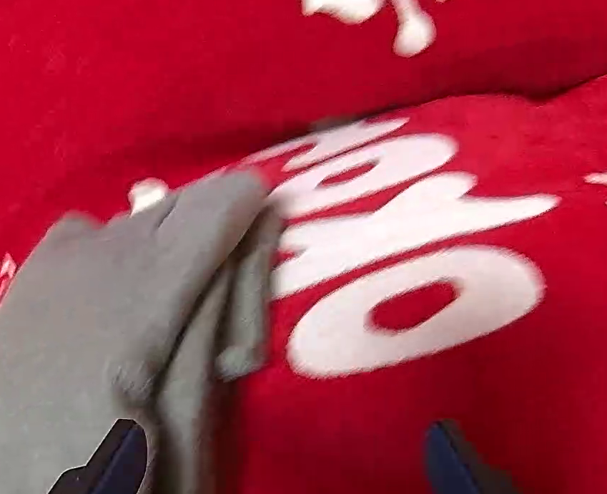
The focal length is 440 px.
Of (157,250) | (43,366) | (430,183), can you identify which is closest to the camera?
(43,366)

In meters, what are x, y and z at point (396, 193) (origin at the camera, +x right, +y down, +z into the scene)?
(0.058, -0.034, 0.270)

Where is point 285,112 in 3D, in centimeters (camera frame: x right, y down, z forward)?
(-1.4, -11.0, 34.8)

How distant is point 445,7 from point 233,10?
0.160m

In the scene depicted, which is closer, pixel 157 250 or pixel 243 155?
pixel 157 250

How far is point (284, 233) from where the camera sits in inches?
11.05

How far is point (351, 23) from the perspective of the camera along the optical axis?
0.303m

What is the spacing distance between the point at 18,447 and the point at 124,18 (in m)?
0.323

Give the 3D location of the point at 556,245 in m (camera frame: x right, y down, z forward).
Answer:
(0.129, -0.005, 0.198)

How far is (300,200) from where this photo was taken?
304mm

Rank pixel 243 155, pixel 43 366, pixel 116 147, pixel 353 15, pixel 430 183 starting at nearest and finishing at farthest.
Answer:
pixel 43 366 → pixel 430 183 → pixel 353 15 → pixel 116 147 → pixel 243 155

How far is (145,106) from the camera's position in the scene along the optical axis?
1.104 ft

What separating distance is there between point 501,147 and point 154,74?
0.267m

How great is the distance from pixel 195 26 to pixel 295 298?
0.756 feet

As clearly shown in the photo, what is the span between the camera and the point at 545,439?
13.2 cm

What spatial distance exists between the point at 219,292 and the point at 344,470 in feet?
0.355

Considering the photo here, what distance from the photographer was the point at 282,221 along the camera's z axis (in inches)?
11.37

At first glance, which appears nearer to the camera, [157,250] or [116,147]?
[157,250]

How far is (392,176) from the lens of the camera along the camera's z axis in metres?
0.287

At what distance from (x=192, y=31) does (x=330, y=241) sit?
0.203m

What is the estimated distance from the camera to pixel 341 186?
11.77 inches

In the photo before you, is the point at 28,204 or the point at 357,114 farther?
the point at 28,204

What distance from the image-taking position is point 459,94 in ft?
1.144
